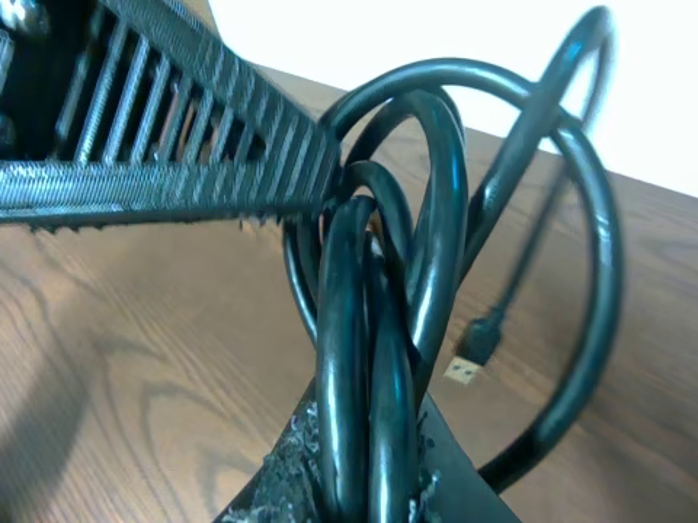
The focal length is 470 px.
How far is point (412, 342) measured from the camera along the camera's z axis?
73mm

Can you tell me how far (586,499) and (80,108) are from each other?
16.69 inches

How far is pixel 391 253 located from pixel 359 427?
3.0cm

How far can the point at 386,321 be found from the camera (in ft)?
0.239

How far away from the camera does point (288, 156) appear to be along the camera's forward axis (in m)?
0.094

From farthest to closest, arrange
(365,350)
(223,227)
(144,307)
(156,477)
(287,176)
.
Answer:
1. (223,227)
2. (144,307)
3. (156,477)
4. (287,176)
5. (365,350)

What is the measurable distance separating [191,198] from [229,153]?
0.012 m

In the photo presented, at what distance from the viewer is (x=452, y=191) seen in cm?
7.9

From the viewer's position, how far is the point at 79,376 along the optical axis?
51.9 cm

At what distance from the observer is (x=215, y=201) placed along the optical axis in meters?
0.092

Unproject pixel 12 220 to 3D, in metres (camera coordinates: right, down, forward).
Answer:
(-0.062, -0.008, 0.086)

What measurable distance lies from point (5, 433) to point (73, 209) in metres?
0.534

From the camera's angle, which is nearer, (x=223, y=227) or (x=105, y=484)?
(x=105, y=484)

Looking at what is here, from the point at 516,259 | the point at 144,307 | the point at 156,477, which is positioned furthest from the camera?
the point at 144,307

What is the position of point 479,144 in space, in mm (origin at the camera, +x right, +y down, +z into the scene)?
(193, -174, 694)

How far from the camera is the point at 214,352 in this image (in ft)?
1.684

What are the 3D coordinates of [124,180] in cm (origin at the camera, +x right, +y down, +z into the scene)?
(-4.2, -1.5, 8.9)

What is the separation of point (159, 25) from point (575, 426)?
435 millimetres

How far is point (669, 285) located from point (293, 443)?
54.0 centimetres

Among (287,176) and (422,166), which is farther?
(422,166)

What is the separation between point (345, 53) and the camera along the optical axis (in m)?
0.802

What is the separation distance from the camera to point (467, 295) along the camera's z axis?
1.686 ft

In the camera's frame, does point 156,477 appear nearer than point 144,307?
Yes
